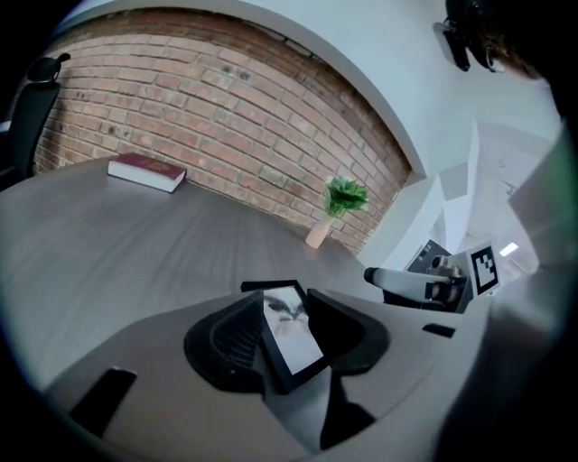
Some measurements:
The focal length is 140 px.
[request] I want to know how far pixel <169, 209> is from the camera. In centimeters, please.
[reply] 25.5 cm
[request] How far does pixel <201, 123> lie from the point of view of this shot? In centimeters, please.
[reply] 36.6 cm
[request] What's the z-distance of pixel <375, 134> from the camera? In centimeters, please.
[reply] 54.7 cm
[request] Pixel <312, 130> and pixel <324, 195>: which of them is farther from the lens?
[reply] pixel <324, 195>
